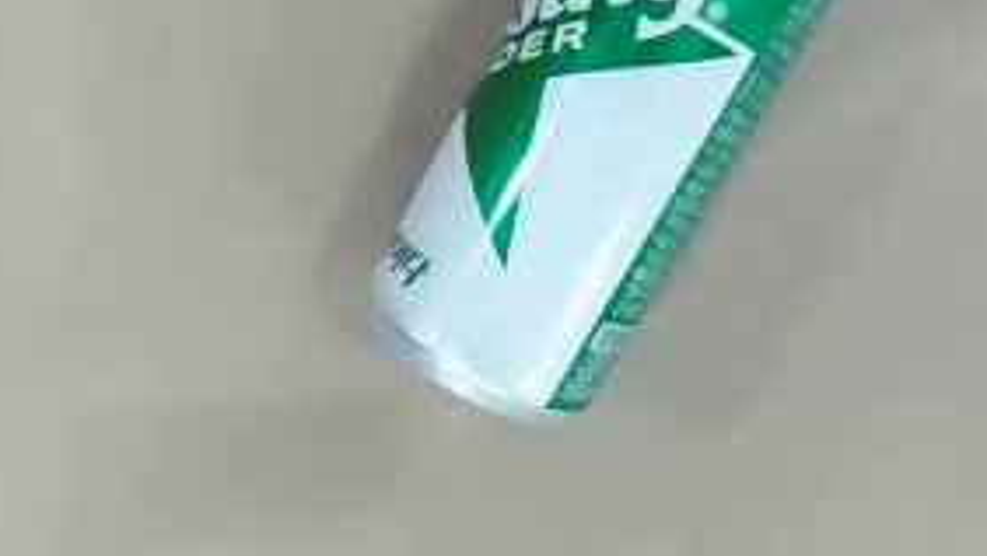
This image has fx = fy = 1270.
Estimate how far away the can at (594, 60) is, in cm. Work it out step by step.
Actual size: about 4.8 cm
Edge pixels: (515, 13), (740, 147)
Size in pixels = sqrt((740 - 515)^2 + (147 - 13)^2) = 262 px
Distance from the camera = focal length * actual size / size in pixels = 1270 * 4.8 / 262 = 23.3 cm
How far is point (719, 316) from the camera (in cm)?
28.6
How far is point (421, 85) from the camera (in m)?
0.265
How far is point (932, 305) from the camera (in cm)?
28.7
